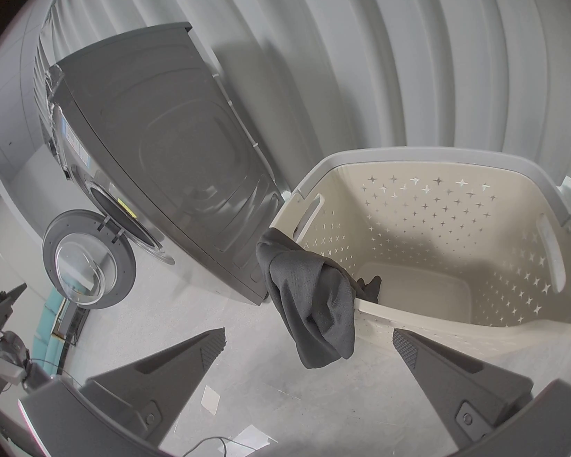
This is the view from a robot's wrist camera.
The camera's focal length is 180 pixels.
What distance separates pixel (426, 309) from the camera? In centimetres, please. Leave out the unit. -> 33.7
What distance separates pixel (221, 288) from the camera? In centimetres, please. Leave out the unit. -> 54.8
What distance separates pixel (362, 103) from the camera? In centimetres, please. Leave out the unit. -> 50.1
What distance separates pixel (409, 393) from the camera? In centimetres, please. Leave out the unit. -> 23.6
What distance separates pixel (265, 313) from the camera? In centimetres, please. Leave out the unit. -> 55.4
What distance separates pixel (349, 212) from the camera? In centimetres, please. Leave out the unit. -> 38.5
